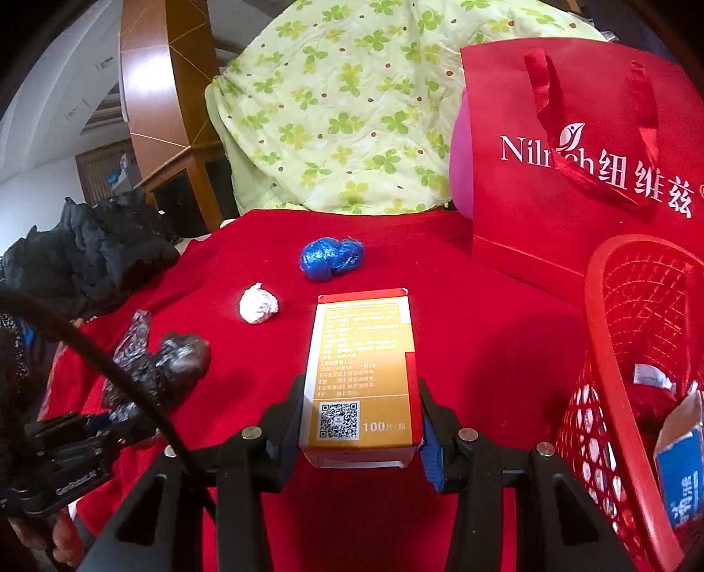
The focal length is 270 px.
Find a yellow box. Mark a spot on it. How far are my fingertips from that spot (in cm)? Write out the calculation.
Where the fingertips would meet: pixel (358, 385), depth ≈ 12.9 cm
Yellow box: pixel (363, 418), depth ≈ 7.7 cm
Forward = object depth - fingertip depth = 7.7 - 12.9 = -5.2 cm
Right of the fingertips ≈ 0.1 cm
Down from the fingertips ≈ -0.4 cm
Distance = √(forward² + right² + down²) = √((-5.2)² + 0.1² + (-0.4)²) = 5.2 cm
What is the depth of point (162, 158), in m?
0.795
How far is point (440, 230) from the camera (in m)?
0.524
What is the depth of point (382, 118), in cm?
77.9
